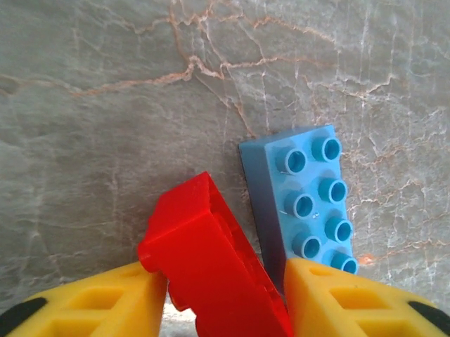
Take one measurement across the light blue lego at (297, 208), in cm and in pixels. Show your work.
Actual span ≈ 3.5 cm
Endpoints: (255, 218), (345, 198)
Span in pixels = √((345 − 255)² + (218 − 198)²) = 92 px
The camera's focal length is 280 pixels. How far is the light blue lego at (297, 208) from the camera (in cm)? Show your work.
Distance = focal length × actual span / span in pixels = 280 × 3.5 / 92 = 10.7 cm
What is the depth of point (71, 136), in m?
0.085
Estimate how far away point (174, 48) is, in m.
0.096
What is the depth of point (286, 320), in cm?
9.0
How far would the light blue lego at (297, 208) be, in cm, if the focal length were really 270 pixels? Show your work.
Distance = focal length × actual span / span in pixels = 270 × 3.5 / 92 = 10.3 cm
